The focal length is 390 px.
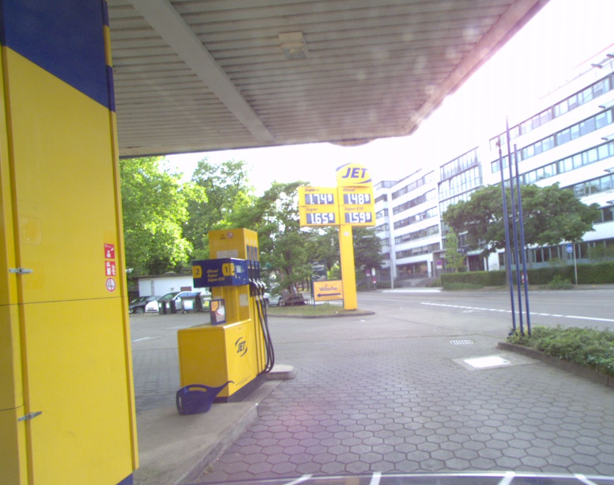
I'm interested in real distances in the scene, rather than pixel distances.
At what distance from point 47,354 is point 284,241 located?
22947mm

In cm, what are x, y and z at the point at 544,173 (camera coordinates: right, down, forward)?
(2740, -806, 4174)

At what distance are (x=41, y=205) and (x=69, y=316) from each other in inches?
25.5

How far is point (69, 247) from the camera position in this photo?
105 inches

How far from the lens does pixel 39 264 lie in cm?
246

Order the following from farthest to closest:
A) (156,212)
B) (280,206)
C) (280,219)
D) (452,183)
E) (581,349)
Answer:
(452,183) → (156,212) → (280,206) → (280,219) → (581,349)

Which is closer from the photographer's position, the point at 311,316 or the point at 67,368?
the point at 67,368

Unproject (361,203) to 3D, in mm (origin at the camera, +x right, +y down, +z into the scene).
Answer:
(3098, -2043, 21172)

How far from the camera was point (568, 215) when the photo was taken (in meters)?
27.5

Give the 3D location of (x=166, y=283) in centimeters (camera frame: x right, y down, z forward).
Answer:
(-1235, 394, 3897)

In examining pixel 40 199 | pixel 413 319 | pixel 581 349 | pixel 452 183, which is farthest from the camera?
pixel 452 183

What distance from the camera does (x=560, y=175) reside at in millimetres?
39664

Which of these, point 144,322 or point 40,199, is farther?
point 144,322

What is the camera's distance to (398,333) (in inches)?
486

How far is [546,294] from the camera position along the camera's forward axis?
23233 millimetres

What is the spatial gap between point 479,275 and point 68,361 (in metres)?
44.6

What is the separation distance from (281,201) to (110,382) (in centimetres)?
2715

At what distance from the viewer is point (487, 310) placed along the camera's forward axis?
57.3 feet

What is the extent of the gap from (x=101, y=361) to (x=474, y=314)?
55.2 ft

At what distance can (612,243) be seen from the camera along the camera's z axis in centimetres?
3833

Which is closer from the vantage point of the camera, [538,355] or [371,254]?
[538,355]

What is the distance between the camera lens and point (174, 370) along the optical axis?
4.81 metres

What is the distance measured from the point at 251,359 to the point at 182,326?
15744 millimetres
